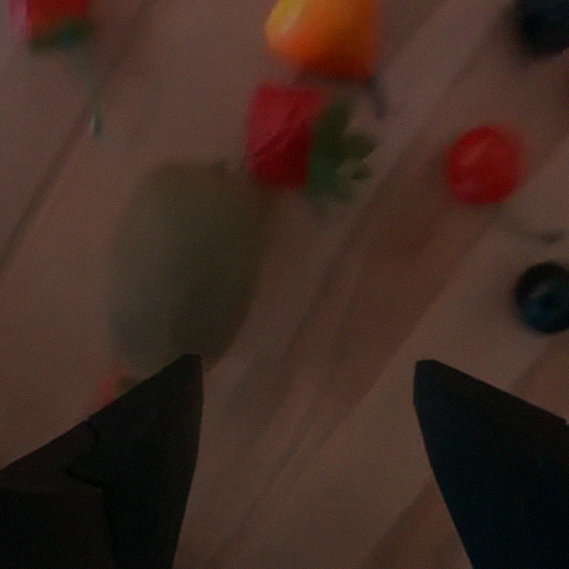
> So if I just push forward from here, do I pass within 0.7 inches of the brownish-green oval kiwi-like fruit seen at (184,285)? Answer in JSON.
{"estimate": false}
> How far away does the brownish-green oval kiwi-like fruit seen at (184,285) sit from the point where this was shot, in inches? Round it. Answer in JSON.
{"estimate_in": 6}
